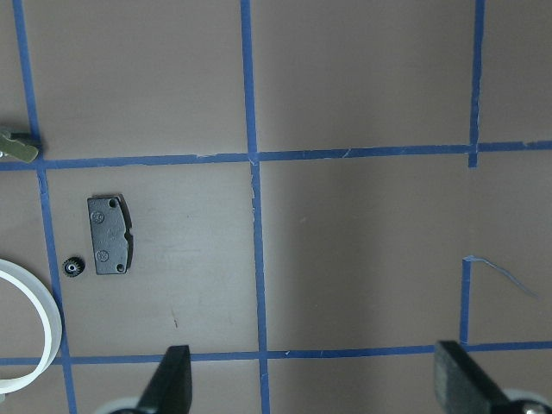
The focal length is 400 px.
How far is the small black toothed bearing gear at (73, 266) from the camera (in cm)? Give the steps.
Physical size ≈ 2.4 cm
Edges: (65, 274), (81, 259)
Apparent size = sqrt((81 - 65)^2 + (274 - 259)^2) = 22 px
Distance from the camera = focal length * physical size / apparent size = 400 * 2.4 / 22 = 43.6 cm
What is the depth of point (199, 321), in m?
0.478
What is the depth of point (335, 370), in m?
0.488
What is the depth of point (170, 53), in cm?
42.5
